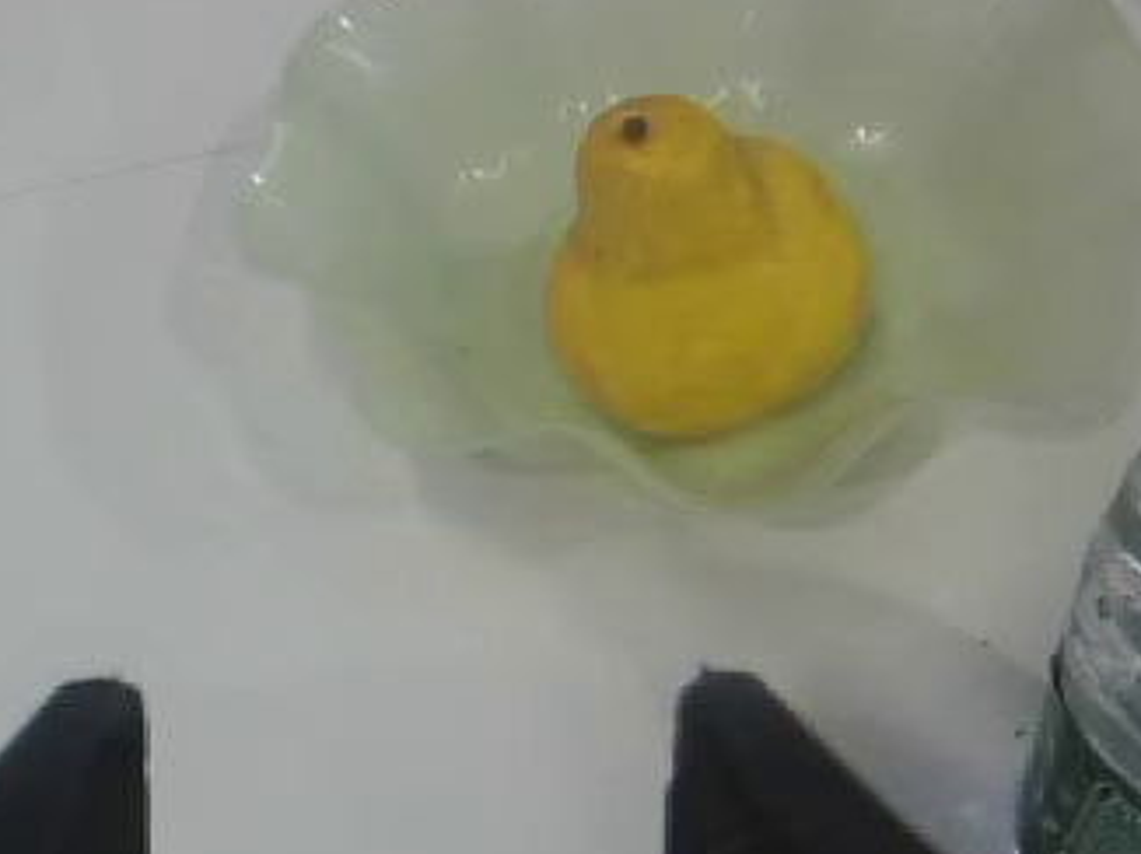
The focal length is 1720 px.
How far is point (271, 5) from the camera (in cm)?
55.6
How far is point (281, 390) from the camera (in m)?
0.447
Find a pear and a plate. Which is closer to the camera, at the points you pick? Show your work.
Pear: pixel (708, 274), depth ≈ 37.5 cm
Plate: pixel (411, 89), depth ≈ 46.6 cm
Depths: 37.5 < 46.6
Closer: pear
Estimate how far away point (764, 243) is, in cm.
37.7
